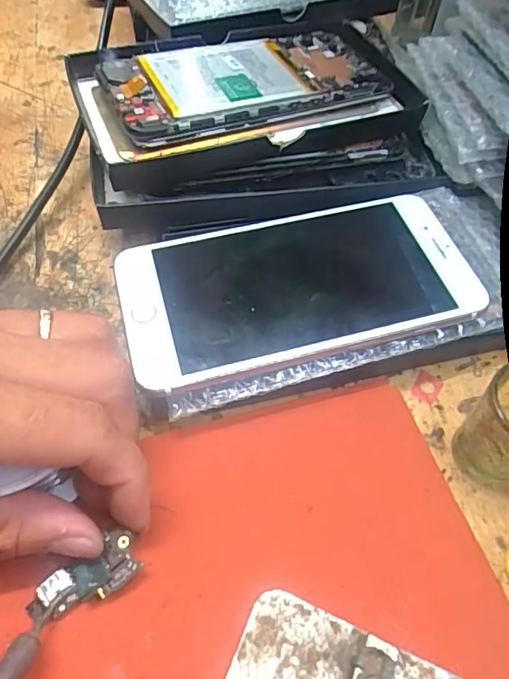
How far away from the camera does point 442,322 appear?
0.21m

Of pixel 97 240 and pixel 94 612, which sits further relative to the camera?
pixel 97 240

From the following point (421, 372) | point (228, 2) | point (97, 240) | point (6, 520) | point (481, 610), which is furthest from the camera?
point (228, 2)

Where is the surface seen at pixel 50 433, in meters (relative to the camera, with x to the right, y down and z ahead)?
(-0.059, 0.027, 0.143)

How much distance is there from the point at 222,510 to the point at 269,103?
0.20 meters

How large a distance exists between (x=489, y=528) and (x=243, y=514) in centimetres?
9.9

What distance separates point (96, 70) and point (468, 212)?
21.4cm

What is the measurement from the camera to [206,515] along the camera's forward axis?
0.19 metres

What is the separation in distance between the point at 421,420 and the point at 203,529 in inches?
4.20

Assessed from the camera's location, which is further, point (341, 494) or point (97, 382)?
point (341, 494)

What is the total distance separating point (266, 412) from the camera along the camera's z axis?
216mm

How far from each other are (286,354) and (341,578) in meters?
0.09

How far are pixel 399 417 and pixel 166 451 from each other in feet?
0.33

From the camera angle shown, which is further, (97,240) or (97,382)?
(97,240)

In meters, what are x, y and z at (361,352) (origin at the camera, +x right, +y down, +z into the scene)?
(0.046, 0.006, 0.211)

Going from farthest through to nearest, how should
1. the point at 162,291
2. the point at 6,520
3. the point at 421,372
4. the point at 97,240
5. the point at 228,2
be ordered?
1. the point at 228,2
2. the point at 97,240
3. the point at 421,372
4. the point at 162,291
5. the point at 6,520

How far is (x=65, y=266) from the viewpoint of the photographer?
0.26 meters

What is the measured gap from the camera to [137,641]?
0.544 feet

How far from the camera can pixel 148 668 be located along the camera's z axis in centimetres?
16.2

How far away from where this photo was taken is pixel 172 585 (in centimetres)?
17.5

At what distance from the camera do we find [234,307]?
21.2 cm

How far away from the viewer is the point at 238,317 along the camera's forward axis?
210 millimetres

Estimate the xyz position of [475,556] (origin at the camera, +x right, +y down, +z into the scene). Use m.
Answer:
(0.083, 0.081, 0.186)
